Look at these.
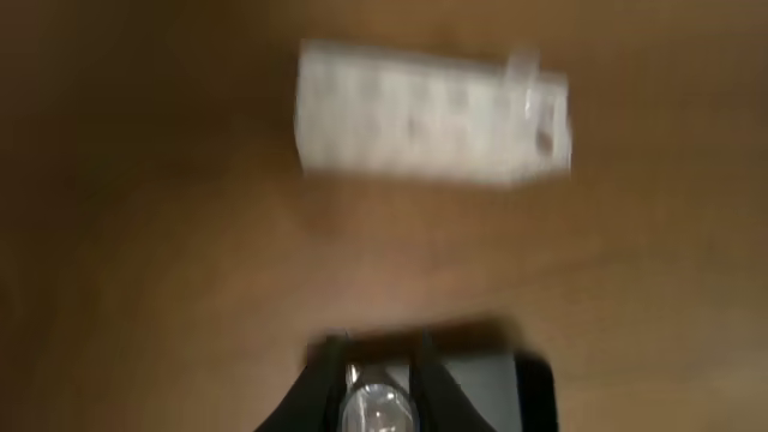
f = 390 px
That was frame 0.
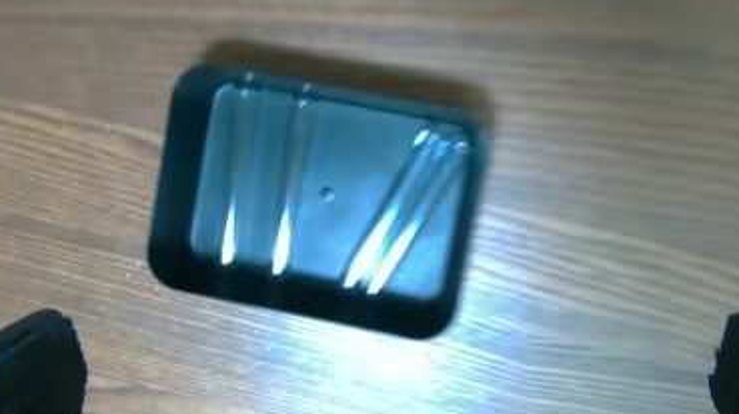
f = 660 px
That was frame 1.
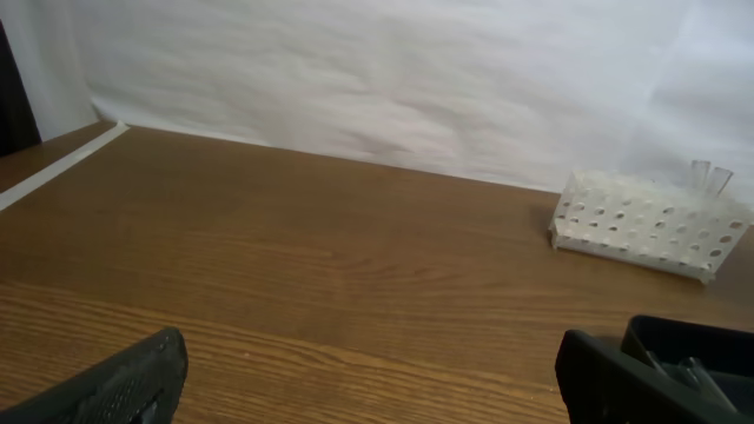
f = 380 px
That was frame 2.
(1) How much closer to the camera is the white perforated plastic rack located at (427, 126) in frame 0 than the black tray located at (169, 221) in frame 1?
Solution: 14.1 cm
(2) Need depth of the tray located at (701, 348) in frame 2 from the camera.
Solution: ~31.8 cm
